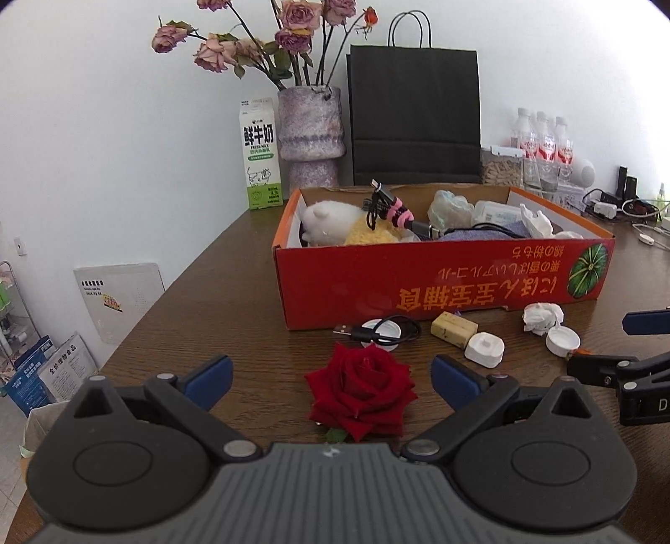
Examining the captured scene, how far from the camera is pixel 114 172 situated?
70.3cm

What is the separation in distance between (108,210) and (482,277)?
0.983 metres

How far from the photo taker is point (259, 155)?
59.2 cm

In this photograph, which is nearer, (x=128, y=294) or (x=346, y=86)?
(x=346, y=86)

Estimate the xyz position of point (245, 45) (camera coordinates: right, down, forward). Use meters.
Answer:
(-0.172, -0.466, 0.474)

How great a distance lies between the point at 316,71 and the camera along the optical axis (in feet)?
1.691

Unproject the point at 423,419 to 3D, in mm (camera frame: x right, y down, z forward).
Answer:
(53, 82, 165)

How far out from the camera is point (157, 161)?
0.693 meters

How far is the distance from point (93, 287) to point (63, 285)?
205mm

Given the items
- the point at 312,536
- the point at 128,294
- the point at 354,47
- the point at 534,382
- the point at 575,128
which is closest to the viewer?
the point at 312,536

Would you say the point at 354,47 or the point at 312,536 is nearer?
the point at 312,536

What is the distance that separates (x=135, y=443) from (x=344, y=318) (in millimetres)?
198

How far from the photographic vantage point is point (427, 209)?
1.418 feet

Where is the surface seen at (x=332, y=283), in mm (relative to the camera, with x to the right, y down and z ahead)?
(0, 2, 226)

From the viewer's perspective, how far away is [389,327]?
0.230m

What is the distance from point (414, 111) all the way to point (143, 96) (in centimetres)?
68.4

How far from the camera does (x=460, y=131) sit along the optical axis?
527mm

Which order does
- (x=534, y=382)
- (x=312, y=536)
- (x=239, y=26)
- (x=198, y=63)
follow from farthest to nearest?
(x=239, y=26), (x=198, y=63), (x=534, y=382), (x=312, y=536)

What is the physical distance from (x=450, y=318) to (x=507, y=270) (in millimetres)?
63

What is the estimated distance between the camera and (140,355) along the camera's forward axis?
228 mm

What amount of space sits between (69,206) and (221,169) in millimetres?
615

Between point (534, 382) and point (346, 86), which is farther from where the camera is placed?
point (346, 86)

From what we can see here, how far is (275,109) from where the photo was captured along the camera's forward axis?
22.84 inches
